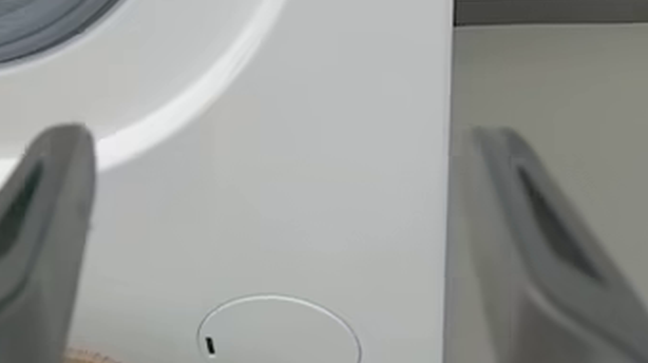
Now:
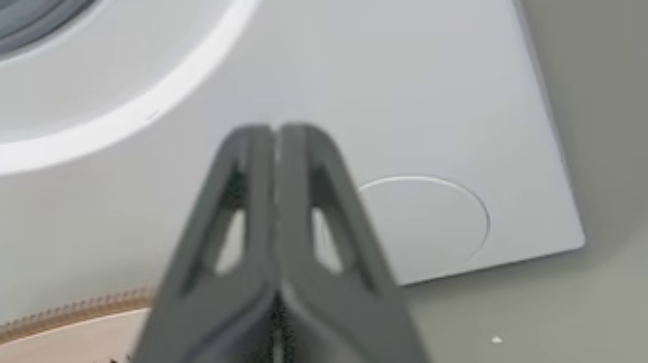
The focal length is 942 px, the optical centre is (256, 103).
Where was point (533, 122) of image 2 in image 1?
[431, 280]
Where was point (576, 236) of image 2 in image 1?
out of view
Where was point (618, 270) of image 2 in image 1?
out of view
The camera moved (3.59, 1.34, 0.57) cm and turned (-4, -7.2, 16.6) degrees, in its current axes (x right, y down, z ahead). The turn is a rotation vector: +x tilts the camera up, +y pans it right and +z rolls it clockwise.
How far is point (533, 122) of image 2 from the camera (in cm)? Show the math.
Same point in image 1: (431, 280)
Lens distortion: small
Without the rotation = (431, 280) rotated by (4, 7.2, -16.6) degrees = (589, 143)
Shift in x = 589 - 533 = 56 px
Pixels from centre = 589 - 256 = 333 px
Depth = (focal length * move right - pixels from centre * move ahead) / shift = (942 * 3.59 - 333 * 0.57) / 56 = (3381.78 - 189.81) / 56 = 3191.97 / 56 = 57.0 cm
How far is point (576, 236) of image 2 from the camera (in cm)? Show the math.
Same point in image 1: out of view, so can't triangulate
Depth ≈ 64.3 cm
